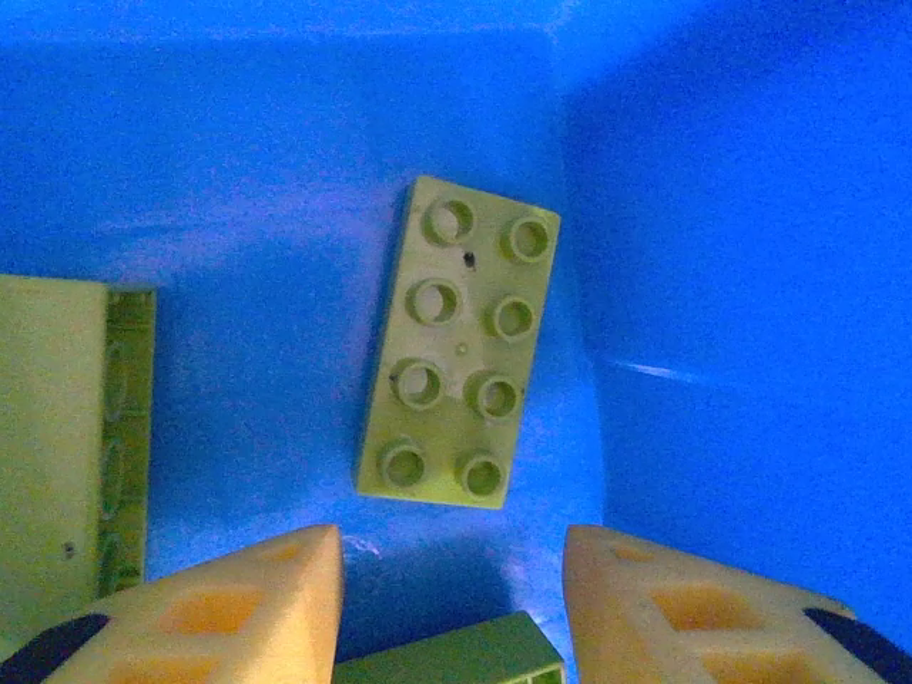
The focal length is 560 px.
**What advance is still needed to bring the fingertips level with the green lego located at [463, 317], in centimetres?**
~3.5 cm

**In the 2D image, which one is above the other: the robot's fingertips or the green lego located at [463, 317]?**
the green lego located at [463, 317]

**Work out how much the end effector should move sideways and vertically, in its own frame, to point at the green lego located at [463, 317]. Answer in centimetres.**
right by 0.2 cm, up by 2.8 cm

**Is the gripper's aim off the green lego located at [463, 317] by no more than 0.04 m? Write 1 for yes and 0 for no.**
1

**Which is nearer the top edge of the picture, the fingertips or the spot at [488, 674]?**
the fingertips

